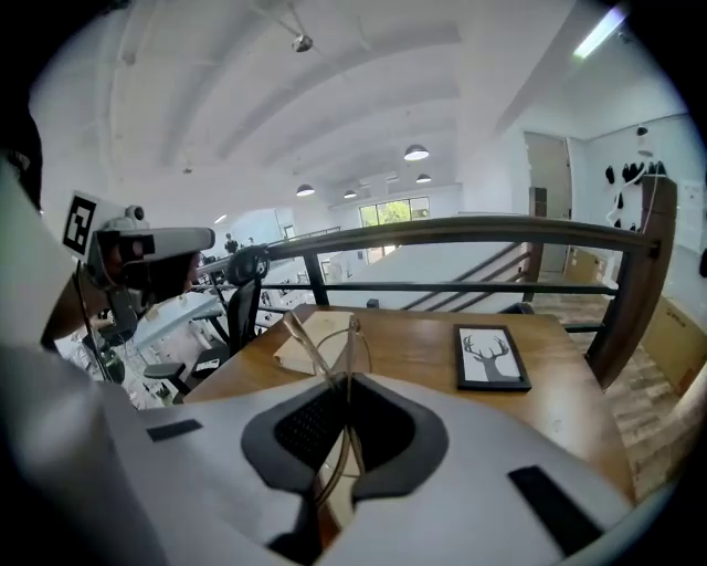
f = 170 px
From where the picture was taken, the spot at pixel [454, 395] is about 256 mm away.
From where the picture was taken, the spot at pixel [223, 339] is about 980 mm away.
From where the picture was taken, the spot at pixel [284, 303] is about 5601 mm away.
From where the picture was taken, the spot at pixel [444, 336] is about 406 mm away.
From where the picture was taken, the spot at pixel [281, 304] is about 5486 mm away.
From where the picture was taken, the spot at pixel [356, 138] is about 3462 mm away.
